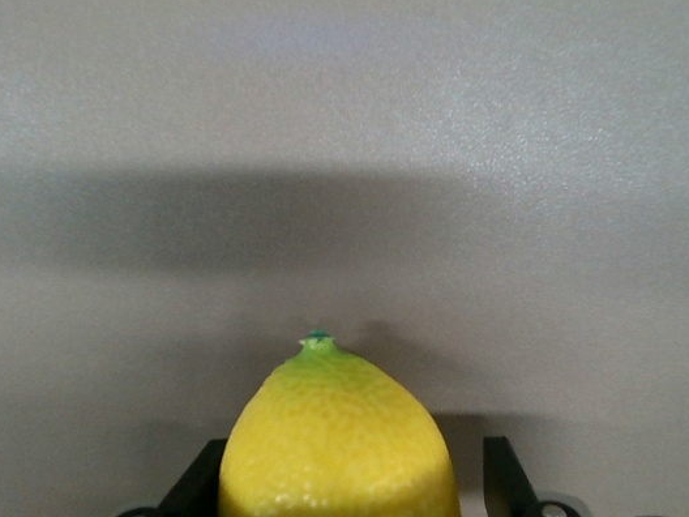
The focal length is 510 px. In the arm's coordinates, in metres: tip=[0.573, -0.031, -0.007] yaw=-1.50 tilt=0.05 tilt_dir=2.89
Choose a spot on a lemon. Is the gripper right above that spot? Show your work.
Lemon: pixel (337, 470)
Where the gripper would land: (360, 452)
Offset right in the picture ≈ -0.001 m
Offset up in the picture ≈ 0.024 m (measured parallel to the ground, though from here the point appears below the landing spot)
Picture right, in the arm's axes = (cos(yaw), sin(yaw)) = (cos(-1.50), sin(-1.50)) = (0.071, -0.997)
Picture up, in the arm's axes = (-sin(yaw), cos(yaw)) = (0.997, 0.071)
Move = offset right × picture right + offset up × picture up = -0.001 × (0.071, -0.997) + 0.024 × (0.997, 0.071) = (0.024, 0.003) m
Goal = tip + move = (0.573, -0.031) + (0.024, 0.003) = (0.597, -0.028) m
Distance to move = √(0.024² + 0.003²) = 0.024 m
Lined up (within 0.02 m)? 0.024 ≥ 0.02, so no
